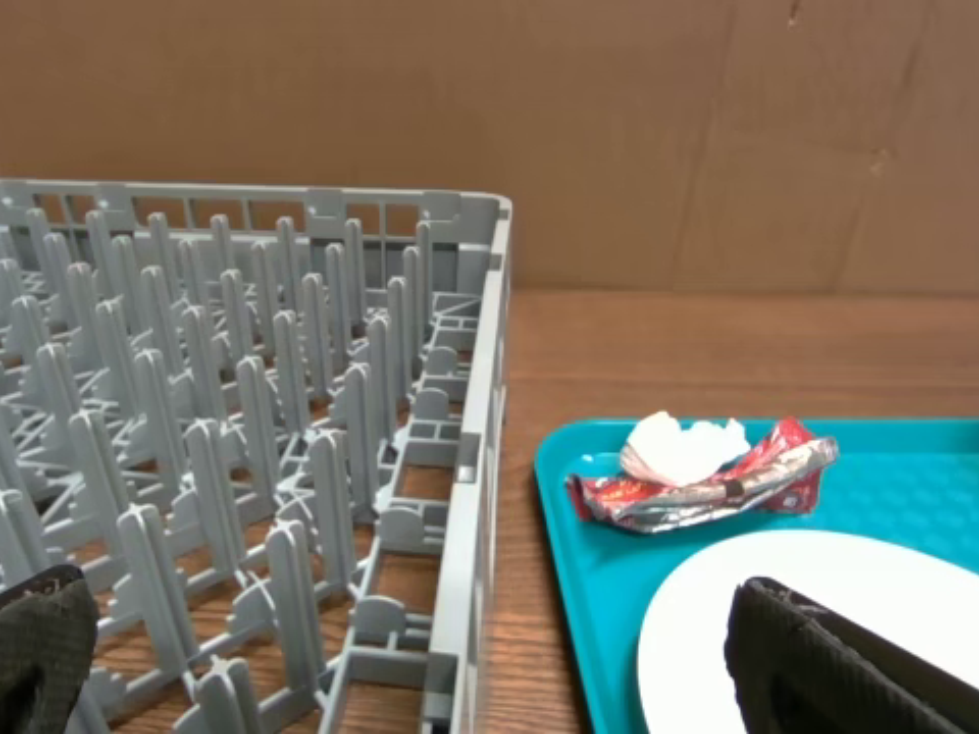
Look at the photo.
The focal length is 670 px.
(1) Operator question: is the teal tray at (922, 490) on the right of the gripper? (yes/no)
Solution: Yes
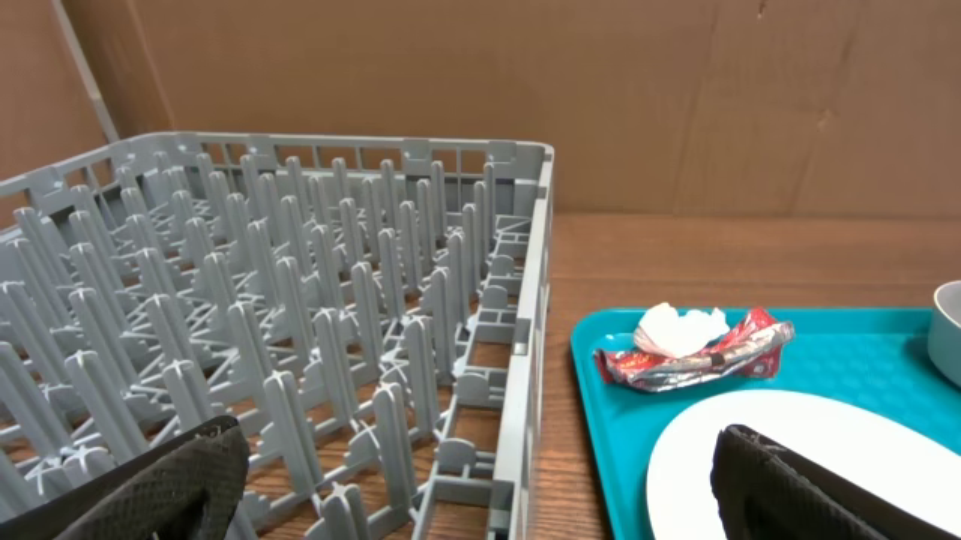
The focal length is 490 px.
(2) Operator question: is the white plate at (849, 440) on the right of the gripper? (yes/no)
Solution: Yes
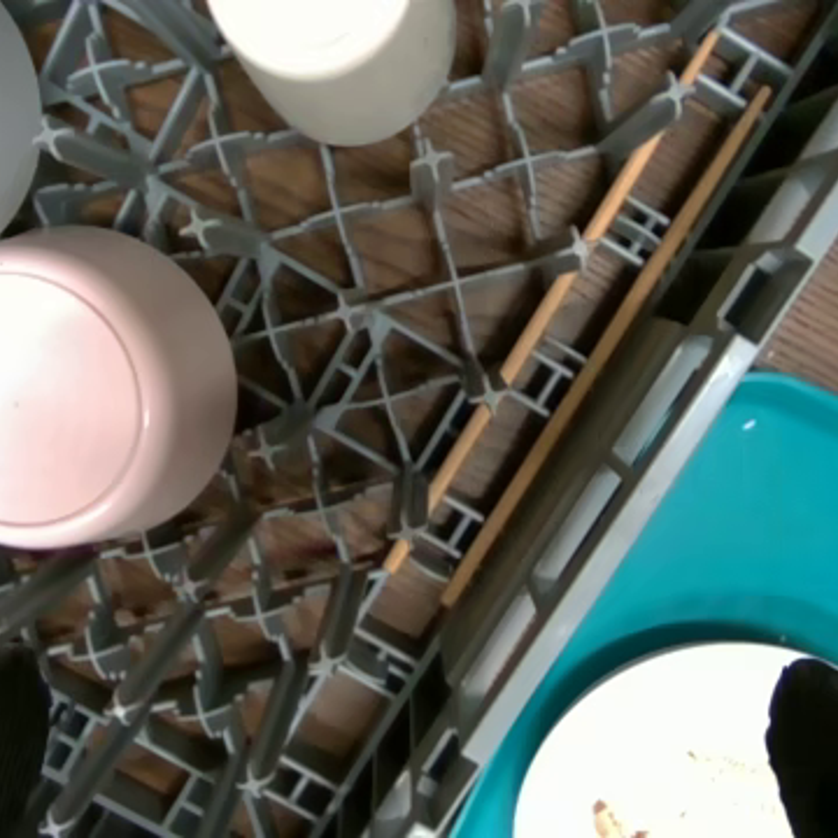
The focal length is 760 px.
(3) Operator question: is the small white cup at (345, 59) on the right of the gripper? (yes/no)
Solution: No
